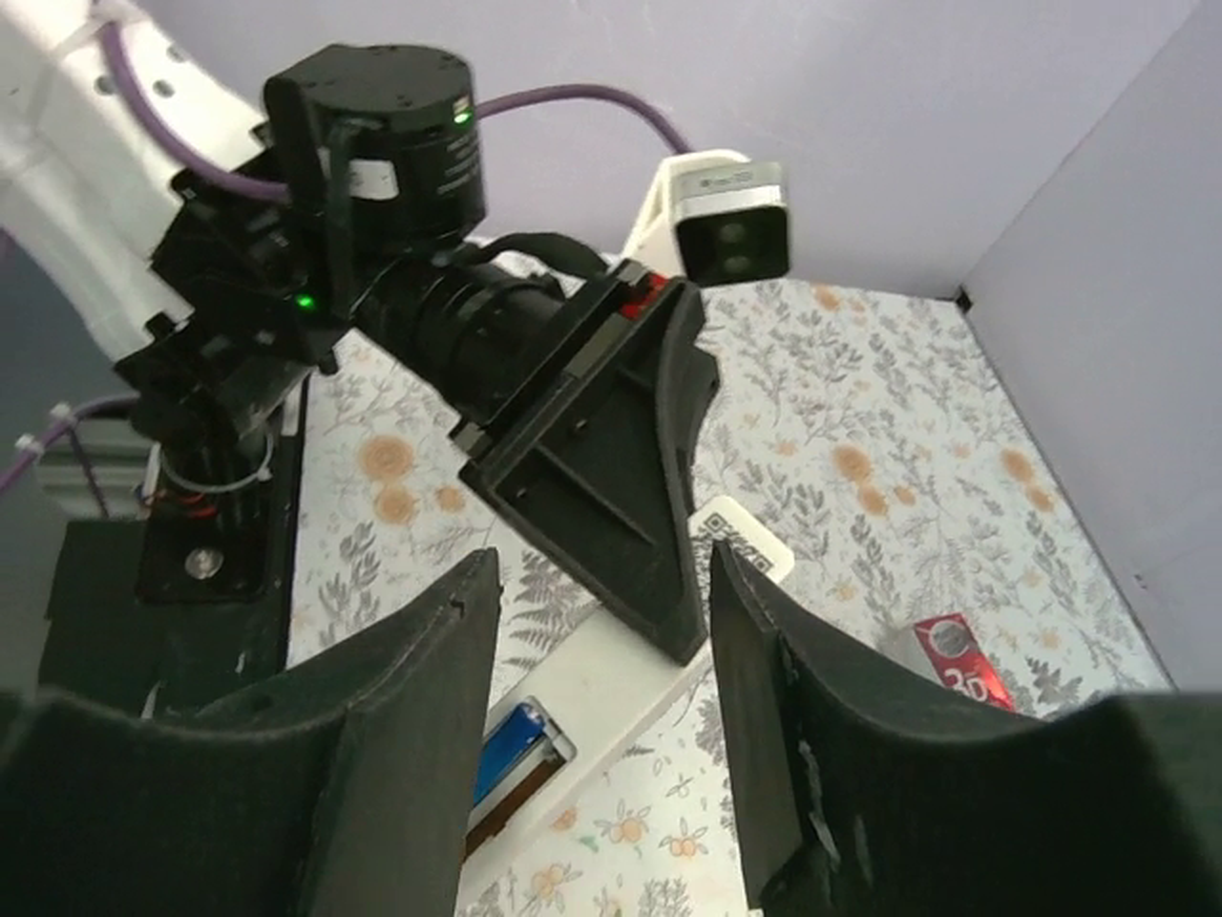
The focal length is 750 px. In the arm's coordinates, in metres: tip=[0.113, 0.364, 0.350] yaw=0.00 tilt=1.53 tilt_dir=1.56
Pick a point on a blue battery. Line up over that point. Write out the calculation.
Blue battery: at (520, 730)
Where the gripper would land: (514, 721)
Offset right in the picture ~ 0.002 m
Offset up in the picture ~ -0.002 m
Picture right, in the arm's axes = (cos(yaw), sin(yaw)) = (cos(0.00), sin(0.00)) = (1.000, 0.000)
Picture up, in the arm's axes = (-sin(yaw), cos(yaw)) = (0.000, 1.000)
Move = offset right * picture right + offset up * picture up = 0.002 * (1.000, 0.000) + (-0.002) * (0.000, 1.000) = (0.002, -0.002) m
New position = tip + move = (0.113, 0.364) + (0.002, -0.002) = (0.115, 0.362) m
Distance to move = sqrt(0.002**2 + (-0.002)**2) = 0.003 m
Lined up already (within 0.02 m)? 0.003 < 0.02, so yes
